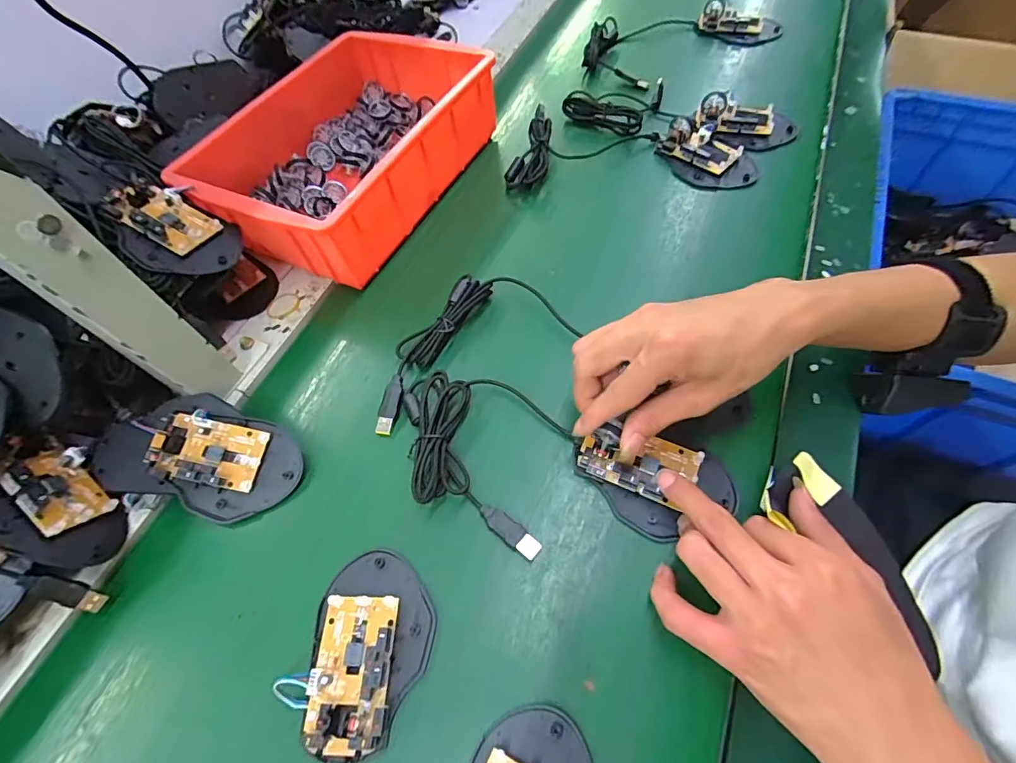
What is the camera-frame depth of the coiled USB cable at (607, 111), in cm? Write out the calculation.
Edges: (562, 102), (642, 127)
True size across the line of sight: about 9.5 cm
Apparent size = sqrt((642 - 562)^2 + (127 - 102)^2) = 84 px
Focal length: about 460 px
Distance = focal length * true size / apparent size = 460 * 9.5 / 84 = 52.0 cm
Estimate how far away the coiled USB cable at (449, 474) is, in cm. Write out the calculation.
Edges: (415, 382), (533, 559)
True size across the line of sight: about 15.5 cm
Apparent size = sqrt((533 - 415)^2 + (559 - 382)^2) = 213 px
Distance = focal length * true size / apparent size = 460 * 15.5 / 213 = 33.5 cm
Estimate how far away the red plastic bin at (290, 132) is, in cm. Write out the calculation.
Edges: (436, 39), (255, 252)
True size across the line of sight: about 29.3 cm
Apparent size = sqrt((436 - 255)^2 + (252 - 39)^2) = 280 px
Distance = focal length * true size / apparent size = 460 * 29.3 / 280 = 48.1 cm
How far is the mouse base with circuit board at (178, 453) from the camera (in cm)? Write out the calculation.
Edges: (108, 430), (300, 484)
True size across the line of sight: about 14.5 cm
Apparent size = sqrt((300 - 108)^2 + (484 - 430)^2) = 199 px
Distance = focal length * true size / apparent size = 460 * 14.5 / 199 = 33.5 cm
